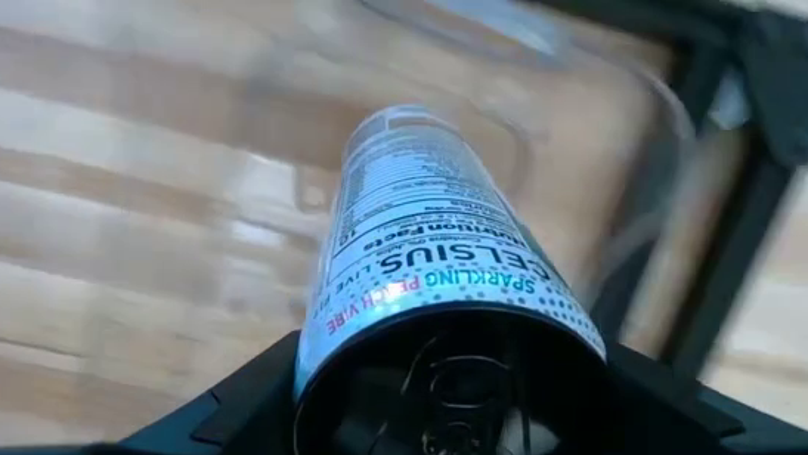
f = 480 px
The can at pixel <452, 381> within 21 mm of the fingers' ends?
no
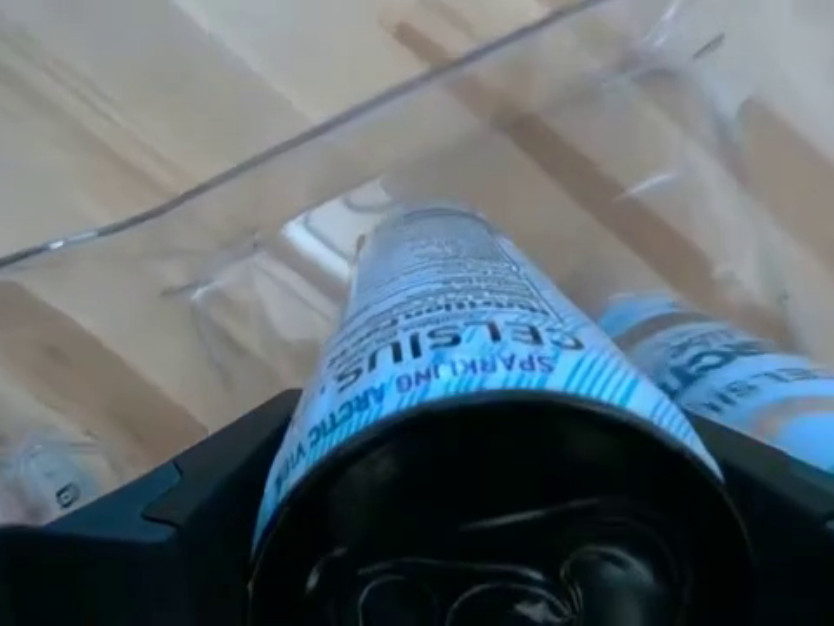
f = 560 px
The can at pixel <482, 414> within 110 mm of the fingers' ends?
yes
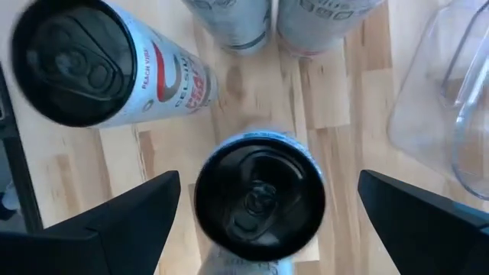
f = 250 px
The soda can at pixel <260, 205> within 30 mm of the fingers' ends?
yes
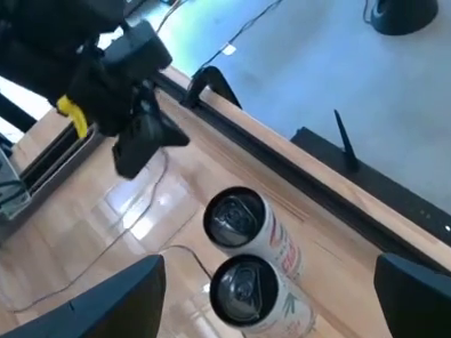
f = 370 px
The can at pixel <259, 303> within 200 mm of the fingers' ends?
yes
